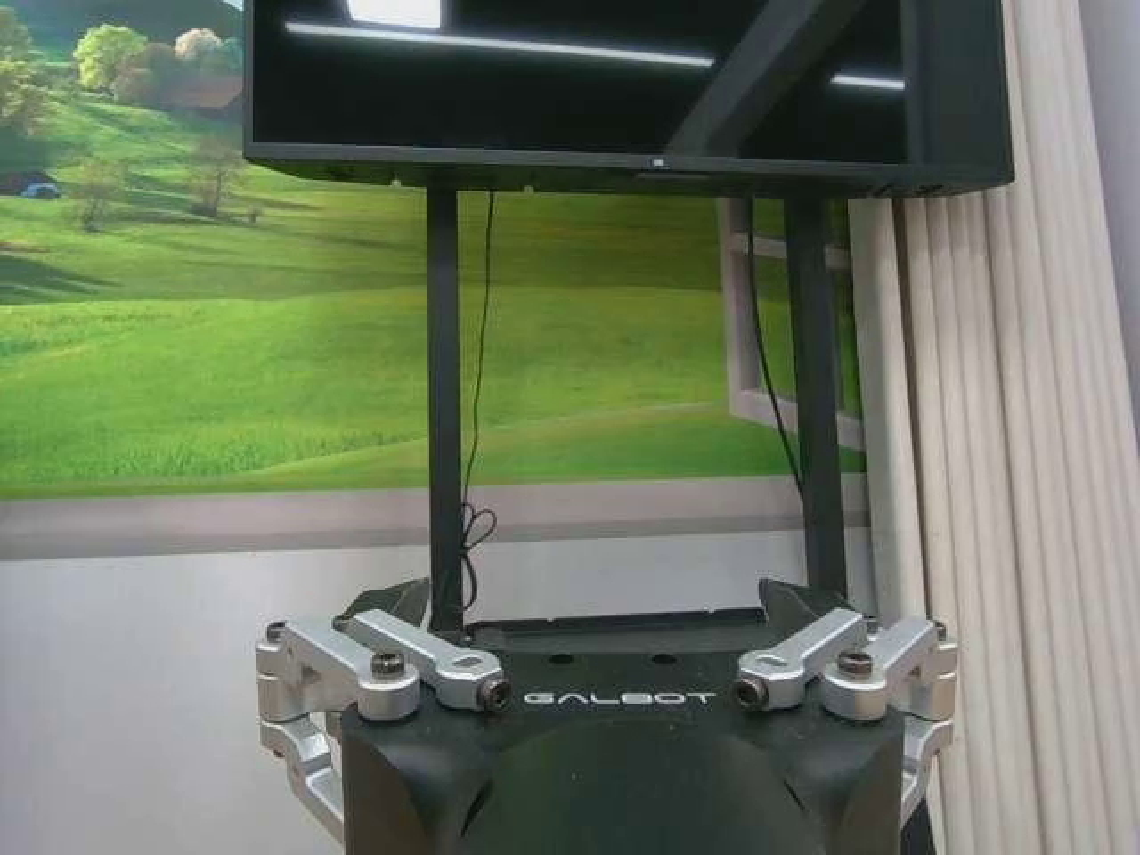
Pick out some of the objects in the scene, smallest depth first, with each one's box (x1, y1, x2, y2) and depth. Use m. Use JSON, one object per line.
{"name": "black television", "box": [246, 0, 1014, 198], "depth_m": 0.872}
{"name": "beige curtain", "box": [851, 0, 1140, 855], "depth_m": 0.957}
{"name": "black metal TV stand", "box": [428, 189, 848, 632], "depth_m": 0.974}
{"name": "black power cable", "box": [460, 191, 499, 611], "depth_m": 1.020}

